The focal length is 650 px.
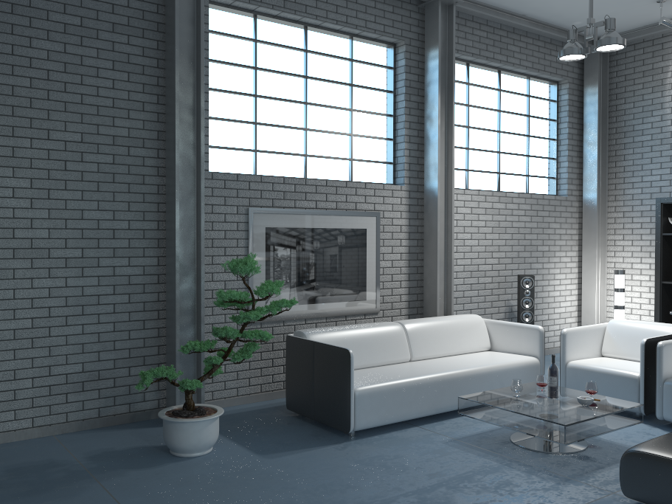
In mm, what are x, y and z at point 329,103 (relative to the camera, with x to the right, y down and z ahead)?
(-66, -1461, 6445)

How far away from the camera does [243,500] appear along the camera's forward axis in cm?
361

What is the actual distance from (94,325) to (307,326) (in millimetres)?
1952

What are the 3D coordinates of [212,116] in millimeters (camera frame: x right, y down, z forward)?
(-1081, -1177, 5690)

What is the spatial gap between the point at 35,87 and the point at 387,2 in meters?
3.56

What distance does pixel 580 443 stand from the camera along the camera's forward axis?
183 inches

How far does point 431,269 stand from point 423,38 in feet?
8.00

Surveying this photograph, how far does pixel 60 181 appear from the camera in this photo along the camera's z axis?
479 centimetres

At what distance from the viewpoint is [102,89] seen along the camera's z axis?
496 centimetres

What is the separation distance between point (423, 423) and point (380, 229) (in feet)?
7.10

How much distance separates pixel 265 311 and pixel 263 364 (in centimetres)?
161

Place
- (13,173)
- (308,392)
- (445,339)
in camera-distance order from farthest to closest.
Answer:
(445,339) > (308,392) > (13,173)

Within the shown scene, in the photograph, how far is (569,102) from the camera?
8.42 metres

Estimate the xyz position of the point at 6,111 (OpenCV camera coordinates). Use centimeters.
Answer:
(-232, -98, 457)

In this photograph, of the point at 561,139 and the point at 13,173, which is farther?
the point at 561,139

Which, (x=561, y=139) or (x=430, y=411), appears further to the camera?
(x=561, y=139)

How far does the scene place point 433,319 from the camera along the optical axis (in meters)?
6.10

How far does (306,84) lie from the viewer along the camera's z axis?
6265 mm

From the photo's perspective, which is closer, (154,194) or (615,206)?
(154,194)

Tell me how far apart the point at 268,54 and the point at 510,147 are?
3484mm

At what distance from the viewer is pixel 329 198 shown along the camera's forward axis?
6.22 metres

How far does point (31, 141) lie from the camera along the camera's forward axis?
467 cm

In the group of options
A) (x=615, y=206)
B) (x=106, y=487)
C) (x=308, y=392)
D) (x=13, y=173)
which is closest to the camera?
(x=106, y=487)
